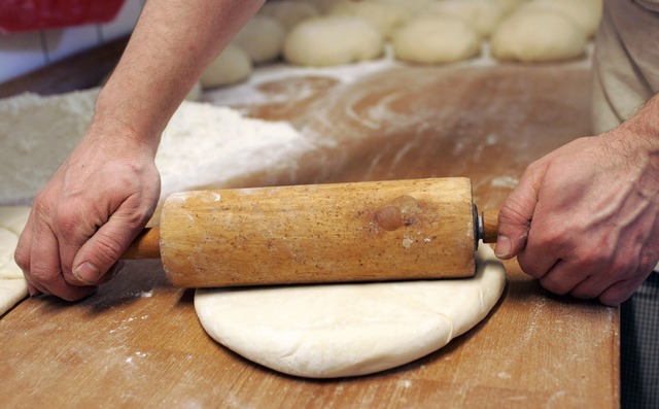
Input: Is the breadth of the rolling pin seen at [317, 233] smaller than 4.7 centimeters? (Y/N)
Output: N
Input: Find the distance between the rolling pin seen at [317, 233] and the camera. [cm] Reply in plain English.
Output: The z-distance from the camera to the rolling pin seen at [317, 233] is 86.9 centimeters.
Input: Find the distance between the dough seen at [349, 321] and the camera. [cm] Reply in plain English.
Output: In this image, the depth of the dough seen at [349, 321] is roughly 83.7 centimeters.
